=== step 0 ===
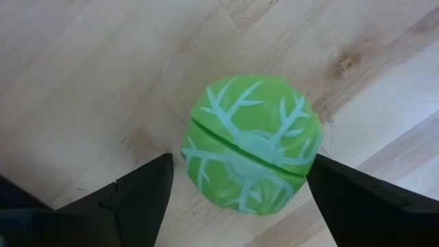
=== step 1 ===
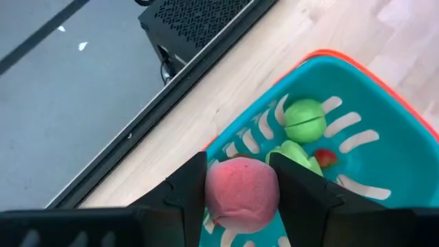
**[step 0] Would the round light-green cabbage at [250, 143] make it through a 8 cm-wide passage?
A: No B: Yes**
B

